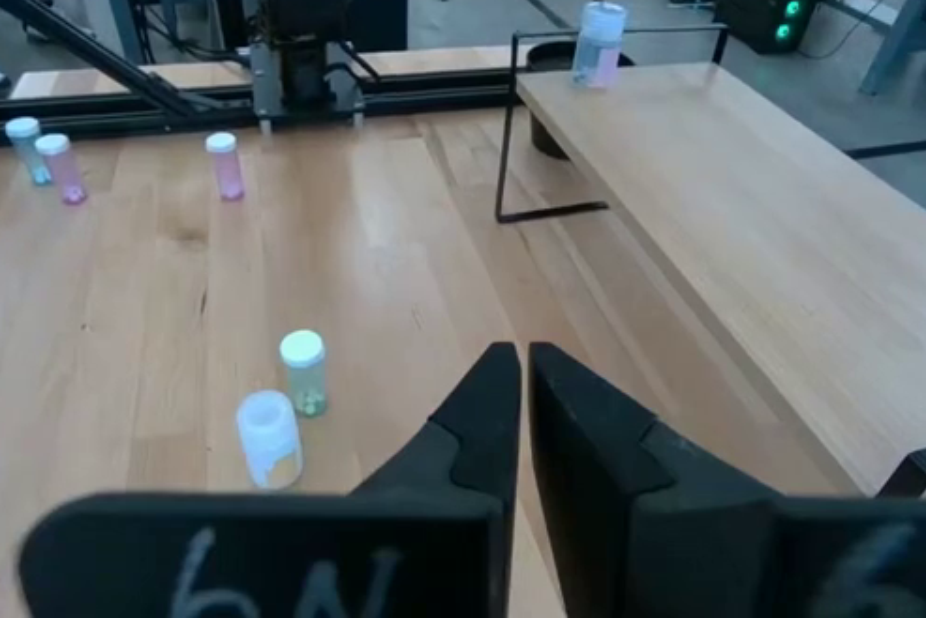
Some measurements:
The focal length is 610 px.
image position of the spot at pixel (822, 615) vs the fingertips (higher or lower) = Lower.
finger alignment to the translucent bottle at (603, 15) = 4.0 inches to the right, 3.2 inches up.
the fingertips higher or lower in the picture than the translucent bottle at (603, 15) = Lower.
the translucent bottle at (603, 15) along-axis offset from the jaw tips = 16.2 inches.
